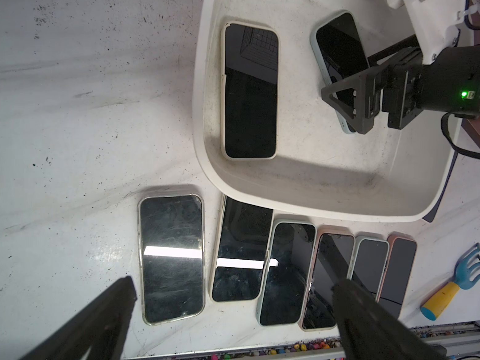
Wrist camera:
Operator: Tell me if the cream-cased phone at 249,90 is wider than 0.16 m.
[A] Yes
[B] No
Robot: [B] No
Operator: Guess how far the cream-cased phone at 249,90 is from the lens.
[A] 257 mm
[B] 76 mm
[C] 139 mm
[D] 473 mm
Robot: [A] 257 mm
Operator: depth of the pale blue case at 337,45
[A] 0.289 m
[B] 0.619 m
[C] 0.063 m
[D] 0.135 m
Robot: [A] 0.289 m
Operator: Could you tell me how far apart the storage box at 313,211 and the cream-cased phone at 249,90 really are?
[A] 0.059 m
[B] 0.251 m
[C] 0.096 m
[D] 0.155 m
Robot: [D] 0.155 m
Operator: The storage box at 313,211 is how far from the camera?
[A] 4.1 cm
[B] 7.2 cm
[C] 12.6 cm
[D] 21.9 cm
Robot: [D] 21.9 cm
